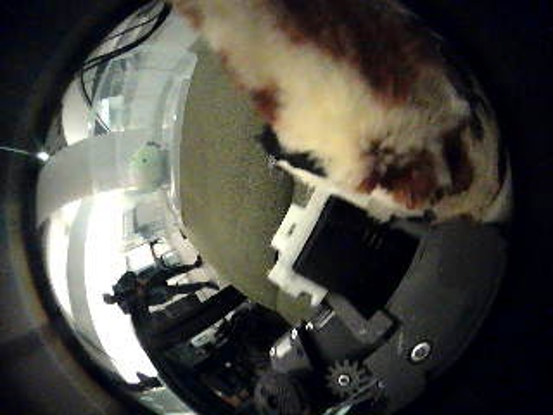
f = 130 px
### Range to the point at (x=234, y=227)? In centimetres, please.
16.7cm

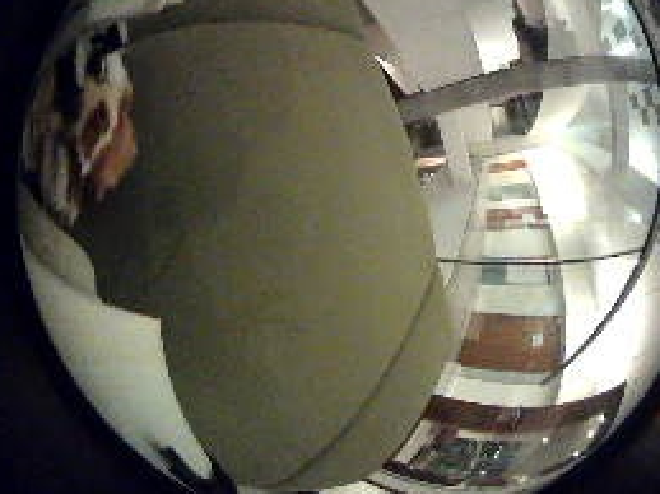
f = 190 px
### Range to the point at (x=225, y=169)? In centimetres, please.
13.2cm

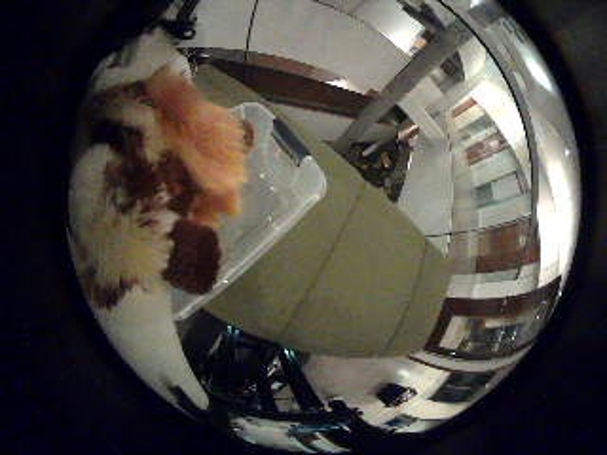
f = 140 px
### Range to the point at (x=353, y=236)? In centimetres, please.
53.2cm

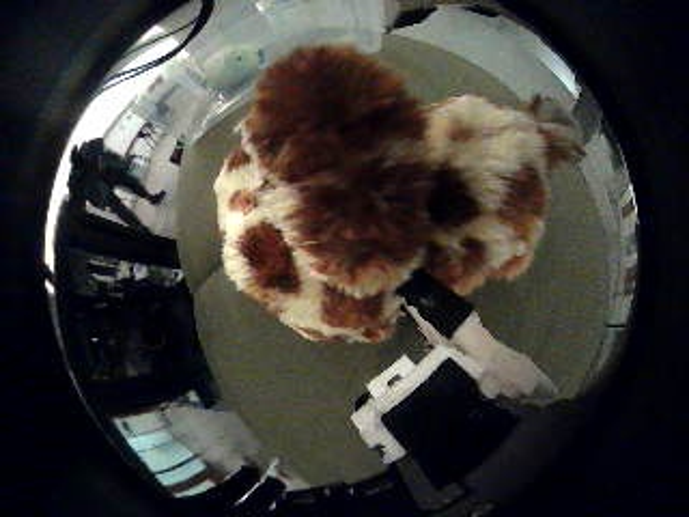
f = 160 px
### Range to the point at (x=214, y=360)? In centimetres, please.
14.5cm

